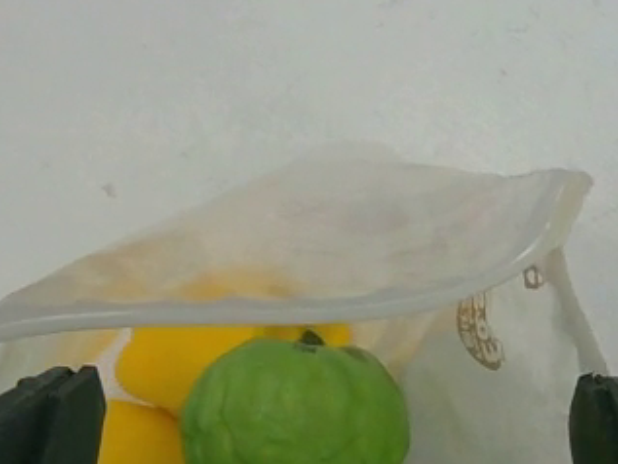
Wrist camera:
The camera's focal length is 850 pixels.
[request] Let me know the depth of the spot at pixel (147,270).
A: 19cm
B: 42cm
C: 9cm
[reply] B
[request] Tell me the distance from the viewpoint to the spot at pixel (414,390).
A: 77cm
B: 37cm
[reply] B
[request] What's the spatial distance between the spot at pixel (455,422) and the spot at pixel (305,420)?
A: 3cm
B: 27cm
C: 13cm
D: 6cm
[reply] C
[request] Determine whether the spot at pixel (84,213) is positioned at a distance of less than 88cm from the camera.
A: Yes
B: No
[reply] A
